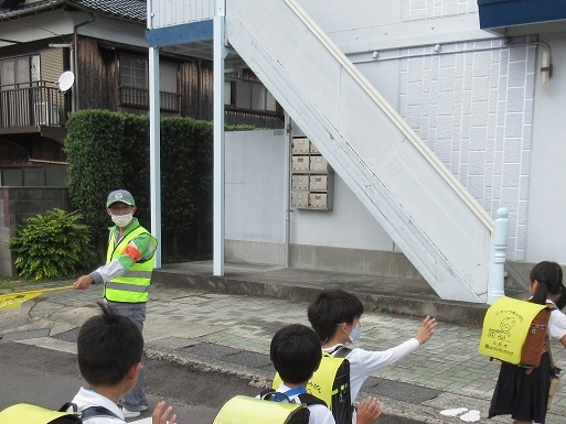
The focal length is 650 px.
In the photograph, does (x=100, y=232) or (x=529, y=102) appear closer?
(x=529, y=102)

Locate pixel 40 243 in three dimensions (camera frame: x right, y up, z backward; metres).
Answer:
(-4.34, -0.58, -12.04)

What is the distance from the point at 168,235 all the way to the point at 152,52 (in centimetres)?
392

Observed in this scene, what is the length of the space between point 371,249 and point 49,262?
5788 millimetres

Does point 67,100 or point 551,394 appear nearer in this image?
point 551,394

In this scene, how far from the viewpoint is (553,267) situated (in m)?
3.85

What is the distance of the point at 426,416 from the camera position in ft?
16.7

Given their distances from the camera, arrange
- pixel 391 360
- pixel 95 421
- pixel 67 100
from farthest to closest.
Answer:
pixel 67 100 → pixel 391 360 → pixel 95 421

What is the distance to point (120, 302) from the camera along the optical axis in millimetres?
5509

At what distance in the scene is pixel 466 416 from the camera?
4996mm

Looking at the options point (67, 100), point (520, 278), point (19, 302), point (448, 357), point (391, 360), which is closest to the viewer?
point (391, 360)

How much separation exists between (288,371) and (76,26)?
54.9 feet

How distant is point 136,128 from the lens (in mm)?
13338

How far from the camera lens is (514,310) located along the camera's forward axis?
3826 millimetres

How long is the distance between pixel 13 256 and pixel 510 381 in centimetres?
1026

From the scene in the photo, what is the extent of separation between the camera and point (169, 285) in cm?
1142

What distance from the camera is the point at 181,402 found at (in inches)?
232

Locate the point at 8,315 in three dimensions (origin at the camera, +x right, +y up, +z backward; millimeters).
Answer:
(-4096, -1560, -10037)

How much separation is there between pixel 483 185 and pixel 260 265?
4616 millimetres

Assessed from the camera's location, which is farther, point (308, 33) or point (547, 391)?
point (308, 33)

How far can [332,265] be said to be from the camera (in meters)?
11.5

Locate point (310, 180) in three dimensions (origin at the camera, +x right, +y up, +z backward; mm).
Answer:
(500, 569, -11657)

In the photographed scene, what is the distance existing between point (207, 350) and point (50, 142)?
42.6 ft
